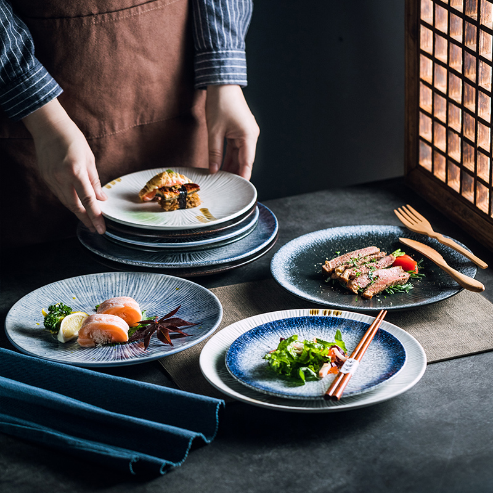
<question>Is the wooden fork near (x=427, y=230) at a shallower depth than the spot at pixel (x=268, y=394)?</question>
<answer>Nope.</answer>
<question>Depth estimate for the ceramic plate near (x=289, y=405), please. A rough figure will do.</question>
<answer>About 39 inches.</answer>
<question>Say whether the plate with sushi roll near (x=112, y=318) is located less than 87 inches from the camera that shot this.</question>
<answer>Yep.</answer>
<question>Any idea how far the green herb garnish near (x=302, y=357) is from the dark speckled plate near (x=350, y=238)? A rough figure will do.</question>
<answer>About 15 inches.</answer>
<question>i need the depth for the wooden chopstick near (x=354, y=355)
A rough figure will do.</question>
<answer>About 41 inches.</answer>
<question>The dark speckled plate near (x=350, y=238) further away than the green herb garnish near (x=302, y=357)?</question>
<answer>Yep.</answer>
